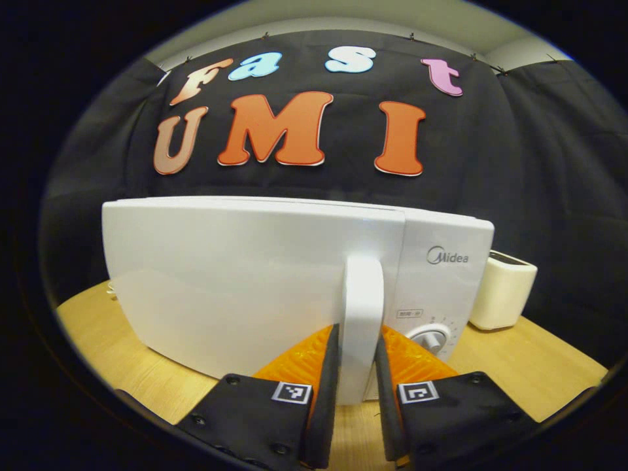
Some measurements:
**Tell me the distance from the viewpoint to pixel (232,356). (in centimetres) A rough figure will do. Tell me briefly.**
The z-distance from the camera to pixel (232,356) is 15 centimeters.

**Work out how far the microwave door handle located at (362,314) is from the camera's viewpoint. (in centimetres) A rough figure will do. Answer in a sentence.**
The camera's distance to the microwave door handle located at (362,314) comes out to 10 centimeters.

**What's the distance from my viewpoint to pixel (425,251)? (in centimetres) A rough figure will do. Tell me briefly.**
Along the camera's viewing axis, pixel (425,251) is 12 centimeters out.

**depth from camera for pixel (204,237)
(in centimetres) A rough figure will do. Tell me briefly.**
The camera sees pixel (204,237) at a depth of 13 centimeters.

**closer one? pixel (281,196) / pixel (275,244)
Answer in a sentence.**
From the camera's viewpoint, the closer of pixel (281,196) and pixel (275,244) is pixel (275,244).

